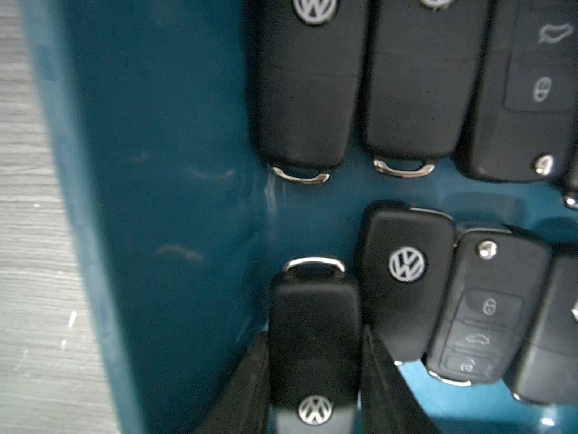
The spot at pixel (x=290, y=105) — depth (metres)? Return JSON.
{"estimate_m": 0.077}
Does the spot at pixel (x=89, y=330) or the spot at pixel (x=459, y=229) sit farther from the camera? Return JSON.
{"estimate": "spot at pixel (x=89, y=330)"}
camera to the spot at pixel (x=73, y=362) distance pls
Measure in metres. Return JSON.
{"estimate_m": 0.145}
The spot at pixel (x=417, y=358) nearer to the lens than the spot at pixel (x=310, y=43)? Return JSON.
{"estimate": false}
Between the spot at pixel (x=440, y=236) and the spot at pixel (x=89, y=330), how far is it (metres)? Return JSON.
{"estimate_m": 0.173}
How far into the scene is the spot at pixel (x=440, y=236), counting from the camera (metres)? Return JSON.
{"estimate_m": 0.081}
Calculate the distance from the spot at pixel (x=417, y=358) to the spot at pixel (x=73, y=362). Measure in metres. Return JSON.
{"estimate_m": 0.176}
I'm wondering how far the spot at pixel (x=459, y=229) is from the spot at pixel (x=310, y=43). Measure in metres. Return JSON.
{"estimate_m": 0.081}
